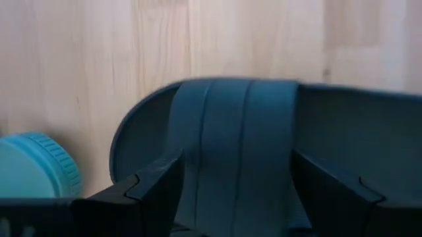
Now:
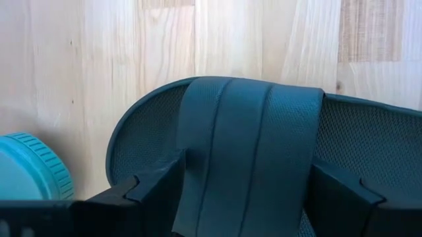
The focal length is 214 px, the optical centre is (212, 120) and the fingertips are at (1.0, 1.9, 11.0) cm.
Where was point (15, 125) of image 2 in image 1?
[26, 125]
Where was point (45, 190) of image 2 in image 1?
[56, 183]
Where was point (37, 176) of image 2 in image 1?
[48, 170]
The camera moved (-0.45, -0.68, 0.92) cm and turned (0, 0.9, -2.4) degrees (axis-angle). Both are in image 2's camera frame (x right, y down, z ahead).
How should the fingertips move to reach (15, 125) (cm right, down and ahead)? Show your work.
Same point in image 1: (26, 125)
Lens distortion: small
Without the rotation = (26, 125) rotated by (0, -0.9, 2.4) degrees = (20, 117)
Parallax in y = 117 − 125 = -8 px, too small to triangulate
Depth by eye ≈ 16.8 cm
Right of the camera ≈ -15.7 cm
Down from the camera ≈ 0.4 cm
Offset = (right, down, depth) − fingertips = (-15.7, 0.4, 16.8) − (1.0, 1.9, 11.0) = (-16.7, -1.5, 5.8) cm
If I closed now, would that point be between the fingertips? no
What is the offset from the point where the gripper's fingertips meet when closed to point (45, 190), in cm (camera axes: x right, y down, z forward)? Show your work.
Same point in image 1: (56, 183)
Lens distortion: small
Without the rotation = (56, 183) rotated by (0, -0.9, 2.4) degrees = (48, 177)
Parallax in y = 177 − 190 = -13 px
Pixels from centre = 177 − 120 = 57 px
Depth = (focal length × move down − pixels from centre × move ahead) / parallax = (214 × (-0.68) − 57 × 0.92) / (-13) = (-145.52 − 52.44) / (-13) = -197.96 / (-13) = 15.2 cm
Right of the camera ≈ -12.0 cm
Down from the camera ≈ 5.1 cm
Offset = (right, down, depth) − fingertips = (-12.0, 5.1, 15.2) − (1.0, 1.9, 11.0) = (-13.0, 3.2, 4.2) cm
If I closed now, would that point be between the fingertips? no
